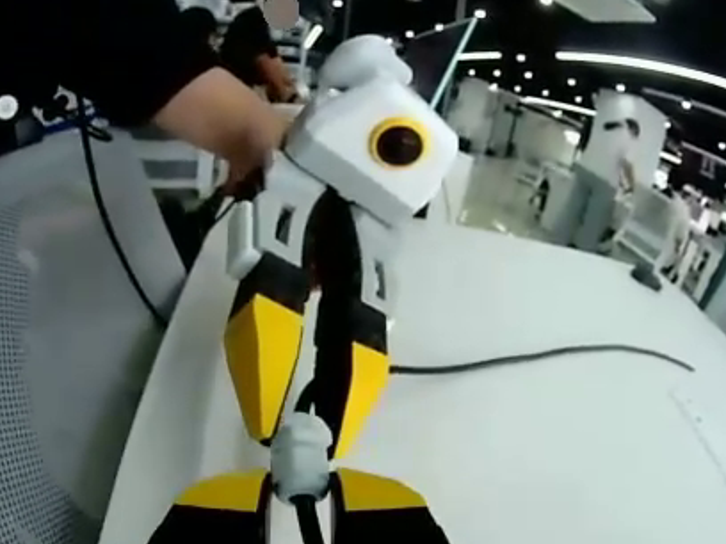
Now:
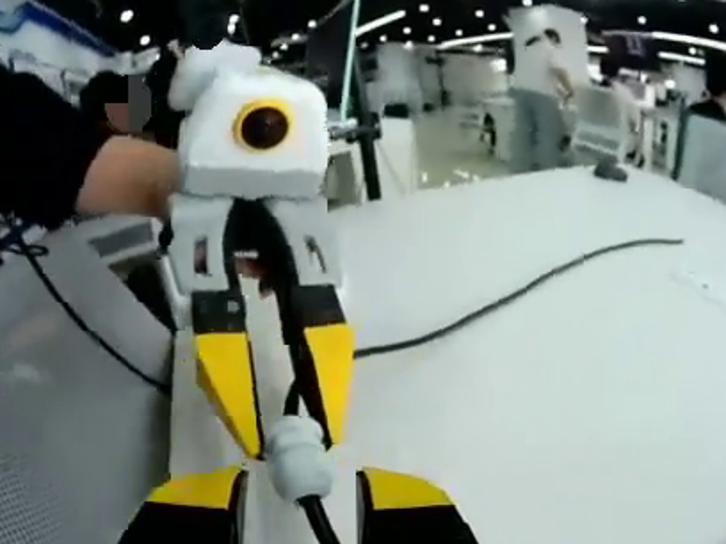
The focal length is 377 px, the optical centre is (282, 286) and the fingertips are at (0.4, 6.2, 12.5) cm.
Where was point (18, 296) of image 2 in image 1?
[53, 177]
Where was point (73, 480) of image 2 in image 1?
[41, 382]
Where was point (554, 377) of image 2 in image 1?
[545, 448]
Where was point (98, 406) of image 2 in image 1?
[93, 316]
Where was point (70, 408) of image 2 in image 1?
[65, 307]
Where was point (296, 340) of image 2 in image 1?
[338, 346]
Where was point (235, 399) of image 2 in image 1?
[272, 377]
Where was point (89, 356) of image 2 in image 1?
[105, 263]
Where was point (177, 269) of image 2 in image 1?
[258, 224]
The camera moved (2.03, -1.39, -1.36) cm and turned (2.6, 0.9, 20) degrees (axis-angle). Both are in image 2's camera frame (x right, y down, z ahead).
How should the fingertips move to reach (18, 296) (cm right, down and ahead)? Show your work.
Match in image 1: (53, 177)
Lens distortion: too large to triangulate
Depth: about 23.9 cm
Right of the camera: about -20.4 cm
Down from the camera: about 0.7 cm
Offset = (right, down, depth) - fingertips = (-20.4, 0.7, 23.9) - (0.4, 6.2, 12.5) = (-20.8, -5.5, 11.4) cm
Would closing now pinch that exact spot? no
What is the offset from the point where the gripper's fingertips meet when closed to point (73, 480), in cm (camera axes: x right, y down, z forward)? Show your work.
Match in image 1: (41, 382)
Lens distortion: too large to triangulate
Depth: about 18.5 cm
Right of the camera: about -13.0 cm
Down from the camera: about 12.1 cm
Offset = (right, down, depth) - fingertips = (-13.0, 12.1, 18.5) - (0.4, 6.2, 12.5) = (-13.4, 5.9, 6.0) cm
Would closing now pinch that exact spot? no
